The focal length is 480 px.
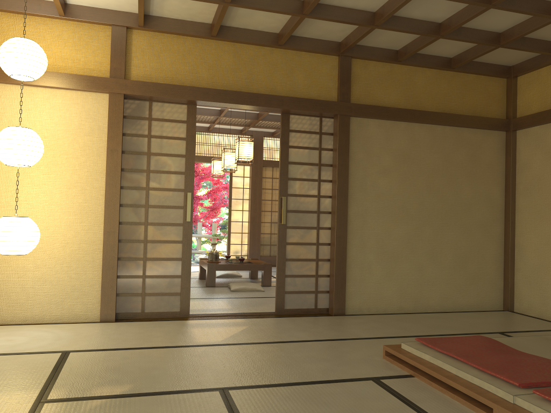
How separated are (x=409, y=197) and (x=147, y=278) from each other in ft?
10.1

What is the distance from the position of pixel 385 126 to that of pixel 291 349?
9.62 ft

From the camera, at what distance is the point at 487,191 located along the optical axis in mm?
5892

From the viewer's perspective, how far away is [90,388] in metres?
2.81

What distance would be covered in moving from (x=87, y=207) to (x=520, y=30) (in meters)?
4.56

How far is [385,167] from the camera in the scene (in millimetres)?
5511

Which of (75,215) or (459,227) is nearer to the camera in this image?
(75,215)

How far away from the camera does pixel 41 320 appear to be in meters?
4.49

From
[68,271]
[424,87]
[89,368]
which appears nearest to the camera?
[89,368]

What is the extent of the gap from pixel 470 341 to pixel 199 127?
7.85 m

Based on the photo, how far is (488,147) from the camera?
5.91 meters

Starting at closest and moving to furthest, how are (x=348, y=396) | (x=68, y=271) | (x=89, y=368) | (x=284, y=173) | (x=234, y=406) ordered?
(x=234, y=406) → (x=348, y=396) → (x=89, y=368) → (x=68, y=271) → (x=284, y=173)

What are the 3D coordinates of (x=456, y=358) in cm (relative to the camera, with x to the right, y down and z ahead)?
(119, 101, 315)

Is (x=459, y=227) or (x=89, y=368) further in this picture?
(x=459, y=227)

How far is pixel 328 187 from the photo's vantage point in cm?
545

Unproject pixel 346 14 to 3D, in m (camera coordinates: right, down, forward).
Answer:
(0.66, -1.80, 4.46)

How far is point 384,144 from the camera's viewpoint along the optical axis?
217 inches

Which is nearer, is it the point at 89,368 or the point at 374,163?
the point at 89,368

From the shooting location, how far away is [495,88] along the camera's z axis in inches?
235

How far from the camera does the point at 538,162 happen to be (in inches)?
219

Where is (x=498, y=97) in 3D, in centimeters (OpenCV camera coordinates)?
(279, -137, 597)

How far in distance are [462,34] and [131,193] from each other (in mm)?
3714

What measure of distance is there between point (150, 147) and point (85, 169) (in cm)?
68
